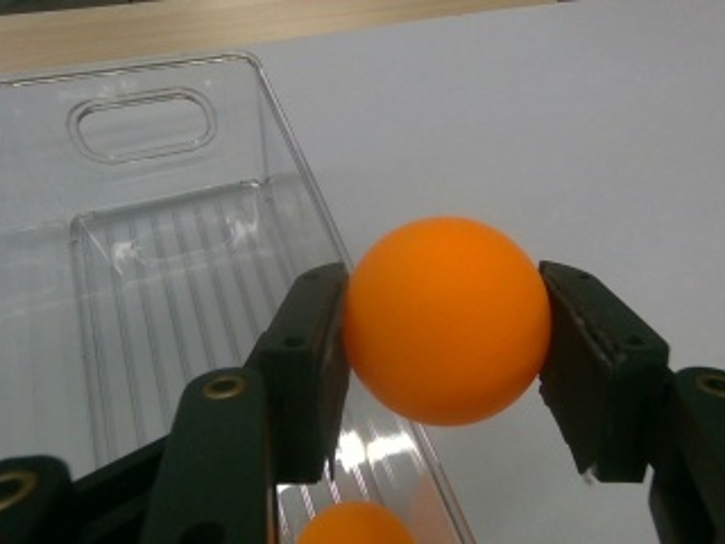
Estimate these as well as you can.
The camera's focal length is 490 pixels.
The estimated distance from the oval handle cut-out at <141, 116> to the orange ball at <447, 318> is 19.5 cm.
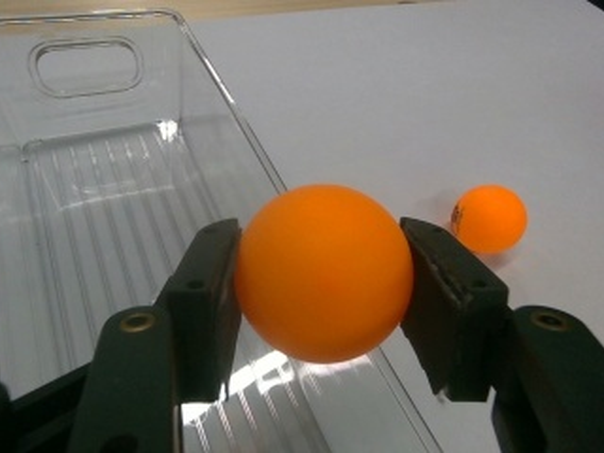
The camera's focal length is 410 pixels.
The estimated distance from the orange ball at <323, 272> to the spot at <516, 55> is 45.2 cm.
